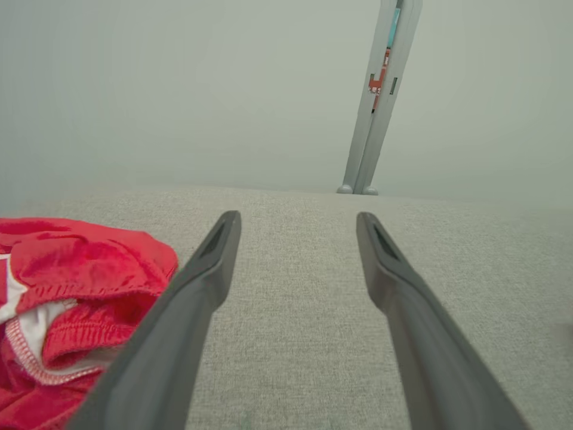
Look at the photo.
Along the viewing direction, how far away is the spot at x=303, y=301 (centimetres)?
23.1 cm.
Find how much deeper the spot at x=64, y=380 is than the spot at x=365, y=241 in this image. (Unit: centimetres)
5.4 cm.
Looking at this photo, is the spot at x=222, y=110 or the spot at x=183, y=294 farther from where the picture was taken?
The spot at x=222, y=110.
